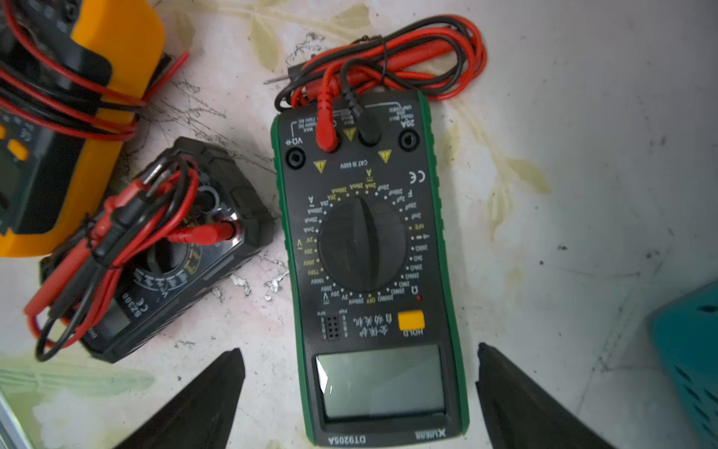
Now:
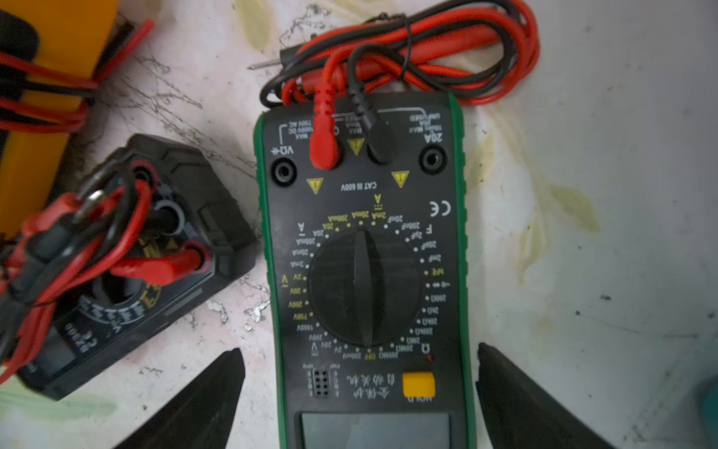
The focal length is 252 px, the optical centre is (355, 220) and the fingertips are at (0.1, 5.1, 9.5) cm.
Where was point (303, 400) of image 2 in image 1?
[318, 343]
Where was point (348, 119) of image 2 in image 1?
[343, 114]
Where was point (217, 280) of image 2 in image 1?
[245, 247]
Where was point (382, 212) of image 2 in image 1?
[373, 183]
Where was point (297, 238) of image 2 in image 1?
[308, 208]
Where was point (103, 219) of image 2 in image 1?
[165, 195]
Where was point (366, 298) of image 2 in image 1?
[364, 252]
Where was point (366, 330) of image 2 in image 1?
[366, 279]
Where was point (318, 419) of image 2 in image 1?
[330, 360]
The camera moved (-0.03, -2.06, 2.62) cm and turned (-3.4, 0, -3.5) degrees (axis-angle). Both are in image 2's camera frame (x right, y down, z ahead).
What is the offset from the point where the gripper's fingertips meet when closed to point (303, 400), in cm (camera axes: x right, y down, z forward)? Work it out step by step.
Match in image 1: (318, 343)
Lens distortion: small
Without the rotation = (318, 343) rotated by (3.4, 0, 3.5) degrees = (312, 323)
Parallax in y = 323 - 400 = -77 px
Pixels from centre = 323 - 220 = 103 px
Depth = (focal length * move down - pixels from centre * move ahead) / parallax = (252 * (-2.06) - 103 * 2.62) / (-77) = (-519.12 - 269.86) / (-77) = -788.98 / (-77) = 10.2 cm
Right of the camera ~ -2.1 cm
Down from the camera ~ 6.8 cm
From the fingertips = (right, down, depth) - fingertips = (-2.1, 6.8, 10.2) - (0.1, 5.1, 9.5) = (-2.2, 1.7, 0.7) cm
Would the fingertips close on that exact spot? no
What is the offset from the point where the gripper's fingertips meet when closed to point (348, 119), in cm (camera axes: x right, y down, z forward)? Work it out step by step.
Match in image 1: (343, 114)
Lens distortion: small, but non-square pixels can throw off triangulation
Depth ~ 9.0 cm
Right of the camera ~ -0.2 cm
Down from the camera ~ -3.4 cm
From the fingertips = (right, down, depth) - fingertips = (-0.2, -3.4, 9.0) - (0.1, 5.1, 9.5) = (-0.3, -8.5, -0.5) cm
Would the fingertips close on that exact spot? no
